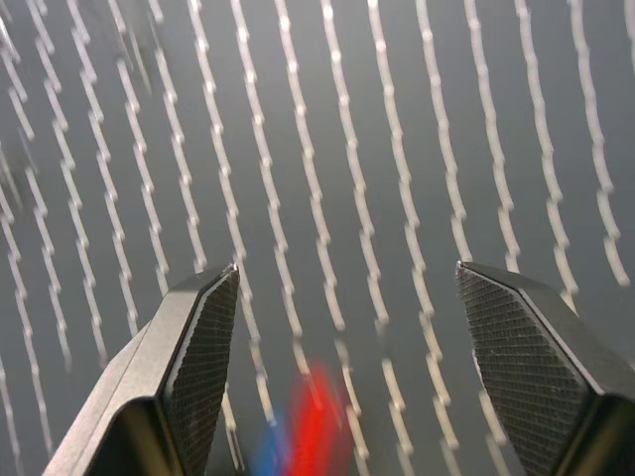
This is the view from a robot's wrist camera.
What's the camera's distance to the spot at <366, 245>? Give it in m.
Close to 0.185m.
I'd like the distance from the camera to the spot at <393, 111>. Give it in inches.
Depth: 7.3in.
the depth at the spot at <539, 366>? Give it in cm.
6.9cm from the camera.
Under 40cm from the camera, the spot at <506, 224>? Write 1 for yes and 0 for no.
1
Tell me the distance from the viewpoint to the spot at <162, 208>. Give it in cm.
Depth: 20.0cm.
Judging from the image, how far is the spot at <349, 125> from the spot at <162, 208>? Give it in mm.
That's roughly 104mm.
